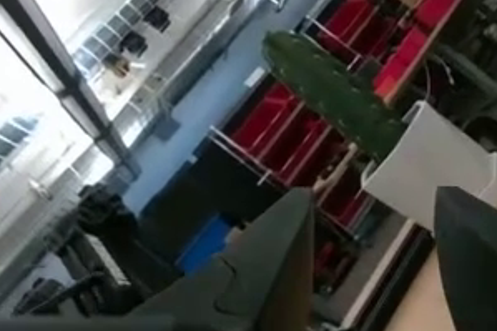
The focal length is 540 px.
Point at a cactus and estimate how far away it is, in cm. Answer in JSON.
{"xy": [308, 70], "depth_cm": 65.0}
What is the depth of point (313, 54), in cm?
65.9
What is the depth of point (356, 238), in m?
3.987
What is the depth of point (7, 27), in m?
2.063
